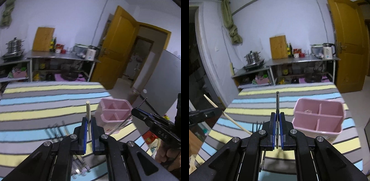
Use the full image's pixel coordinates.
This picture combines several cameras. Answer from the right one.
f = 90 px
Question: What's the camera depth reading for the divided caddy seen at <318, 116>? (Unit: centimetres)
Answer: 21.5 centimeters

Question: What's the camera depth reading for the table seen at <255, 111>? (Unit: centimetres)
Answer: 46.2 centimeters

Question: What's the camera depth reading for point <214, 110>? (Unit: centimetres)
Answer: 12.8 centimeters

